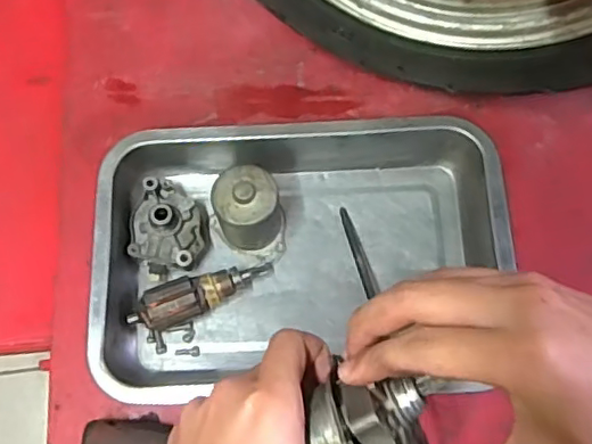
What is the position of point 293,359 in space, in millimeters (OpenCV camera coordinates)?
(-1, 67, 318)

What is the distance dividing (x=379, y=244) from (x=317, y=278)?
5.9 centimetres

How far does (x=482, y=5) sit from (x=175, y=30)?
0.27m

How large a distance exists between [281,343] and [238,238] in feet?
0.68

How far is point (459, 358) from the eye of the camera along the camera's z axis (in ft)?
0.89

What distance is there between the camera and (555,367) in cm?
25.9

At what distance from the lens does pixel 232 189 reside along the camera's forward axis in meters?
0.47

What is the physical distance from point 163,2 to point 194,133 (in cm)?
15.5

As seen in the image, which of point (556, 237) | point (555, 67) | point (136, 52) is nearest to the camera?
point (555, 67)

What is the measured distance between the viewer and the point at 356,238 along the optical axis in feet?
1.72

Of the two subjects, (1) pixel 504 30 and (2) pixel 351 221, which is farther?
(2) pixel 351 221

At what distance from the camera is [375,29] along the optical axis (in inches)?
20.13

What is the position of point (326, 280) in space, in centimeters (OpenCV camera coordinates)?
(2.4, 4.6, 52.0)

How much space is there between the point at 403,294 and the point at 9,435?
0.66 metres

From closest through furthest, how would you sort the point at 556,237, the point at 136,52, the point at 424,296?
the point at 424,296, the point at 556,237, the point at 136,52

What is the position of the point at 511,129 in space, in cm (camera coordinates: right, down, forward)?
(18.2, -7.8, 55.8)

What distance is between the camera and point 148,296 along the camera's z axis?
1.599 feet

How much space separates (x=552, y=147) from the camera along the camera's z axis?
1.822 ft

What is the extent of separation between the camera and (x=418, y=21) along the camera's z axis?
1.642 ft

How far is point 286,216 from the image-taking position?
0.54m

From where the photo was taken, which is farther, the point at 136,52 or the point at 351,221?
the point at 136,52

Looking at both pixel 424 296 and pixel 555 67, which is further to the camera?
pixel 555 67
